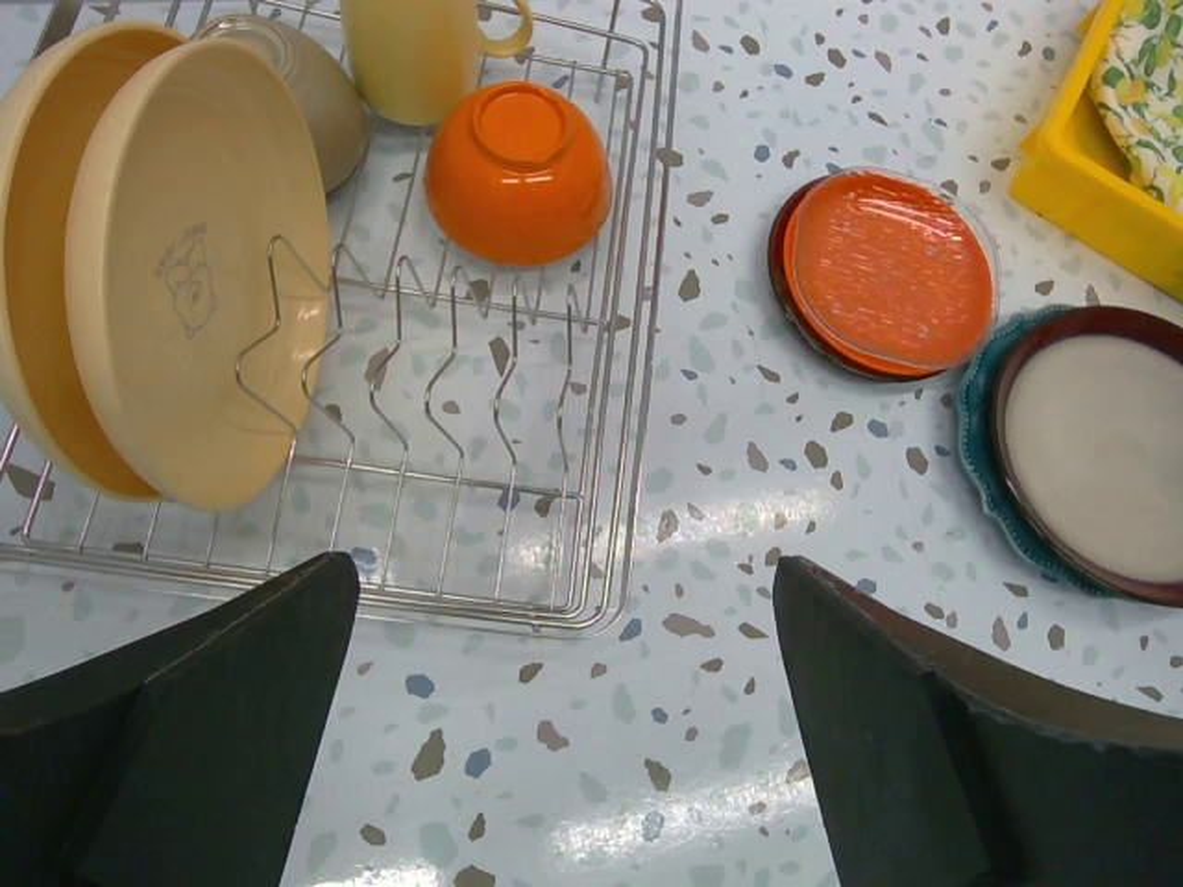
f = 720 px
To fit around the orange bowl at <520, 180>, the fingers should spread 0.106 m.
Checking the dark plate at <1152, 331> against the orange bowl at <520, 180>, the farther from the camera turns out to be the dark plate.
The real-world distance between the dark plate at <1152, 331> and the dish rack at <466, 453> is approximately 0.468 m.
In camera coordinates, the teal plate at <975, 392> has a depth of 0.467 m.
The range from the camera to the dish rack at <466, 453> is 0.427 m.
